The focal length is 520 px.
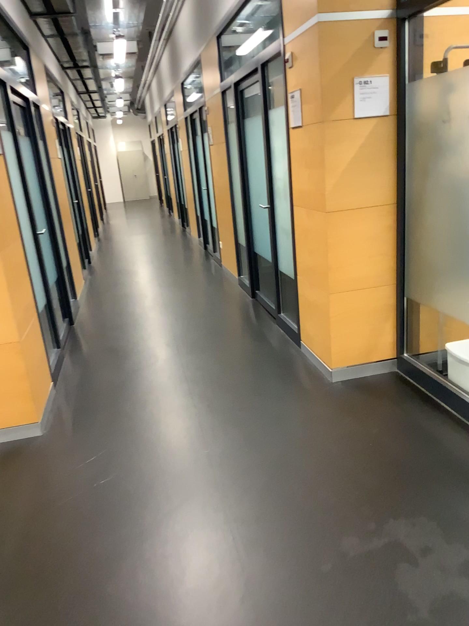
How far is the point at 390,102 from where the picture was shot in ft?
9.54

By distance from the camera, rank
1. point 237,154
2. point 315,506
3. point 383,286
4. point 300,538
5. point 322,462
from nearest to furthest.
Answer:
point 300,538 < point 315,506 < point 322,462 < point 383,286 < point 237,154

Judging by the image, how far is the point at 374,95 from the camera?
2889 millimetres

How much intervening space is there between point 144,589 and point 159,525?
13.1 inches

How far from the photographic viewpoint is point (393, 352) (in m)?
3.41

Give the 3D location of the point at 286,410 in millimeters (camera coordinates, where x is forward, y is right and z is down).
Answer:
(3021, 306, 611)

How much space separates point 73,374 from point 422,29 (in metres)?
3.16

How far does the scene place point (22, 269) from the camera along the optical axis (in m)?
3.04

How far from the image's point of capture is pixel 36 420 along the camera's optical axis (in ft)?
10.0

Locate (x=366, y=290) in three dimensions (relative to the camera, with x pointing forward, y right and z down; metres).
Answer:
(3.22, 0.83, -0.09)

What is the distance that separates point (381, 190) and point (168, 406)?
182 cm

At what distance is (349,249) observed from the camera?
3119 millimetres

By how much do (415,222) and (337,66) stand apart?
100 cm

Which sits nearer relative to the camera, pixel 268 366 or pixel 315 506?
pixel 315 506

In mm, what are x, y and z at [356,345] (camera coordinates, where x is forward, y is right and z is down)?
(3311, 788, 247)

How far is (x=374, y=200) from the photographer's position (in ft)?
10.0

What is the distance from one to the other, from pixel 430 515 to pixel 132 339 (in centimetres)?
290

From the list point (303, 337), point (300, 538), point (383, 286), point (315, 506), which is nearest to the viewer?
point (300, 538)

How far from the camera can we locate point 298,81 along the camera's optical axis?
2.82 meters

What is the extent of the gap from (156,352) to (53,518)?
6.23ft

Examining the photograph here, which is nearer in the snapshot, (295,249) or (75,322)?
(295,249)

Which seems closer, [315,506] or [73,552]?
[73,552]

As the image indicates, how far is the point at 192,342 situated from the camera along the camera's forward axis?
4.21m
